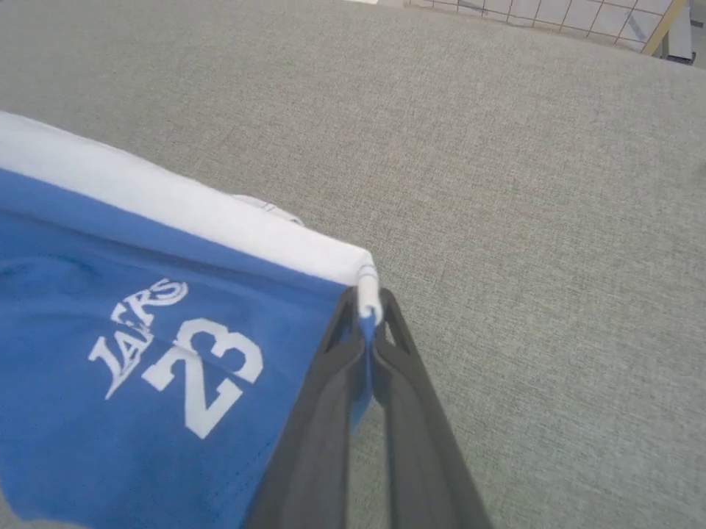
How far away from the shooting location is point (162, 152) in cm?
21.8

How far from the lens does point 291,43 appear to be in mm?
256

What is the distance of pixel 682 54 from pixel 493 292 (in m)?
0.75

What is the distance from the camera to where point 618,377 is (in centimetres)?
14.3

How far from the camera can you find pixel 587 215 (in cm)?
17.4

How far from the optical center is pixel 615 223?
171 millimetres

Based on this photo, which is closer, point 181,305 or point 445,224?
point 181,305

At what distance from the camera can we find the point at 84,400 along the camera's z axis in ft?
0.45

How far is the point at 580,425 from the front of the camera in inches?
5.43

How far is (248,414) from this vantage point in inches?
4.96

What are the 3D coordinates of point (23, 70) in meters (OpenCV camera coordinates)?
(-0.264, -0.156, 0.278)

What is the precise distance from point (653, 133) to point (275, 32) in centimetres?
25.3

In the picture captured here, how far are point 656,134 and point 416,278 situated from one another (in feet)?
0.53

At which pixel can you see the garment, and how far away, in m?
(67, 308), 0.146 m

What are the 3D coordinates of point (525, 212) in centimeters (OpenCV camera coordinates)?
(8.5, -2.5, 17.8)

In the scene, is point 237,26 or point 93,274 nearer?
point 93,274

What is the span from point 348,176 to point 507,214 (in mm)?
83

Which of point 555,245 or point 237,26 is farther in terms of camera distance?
point 237,26
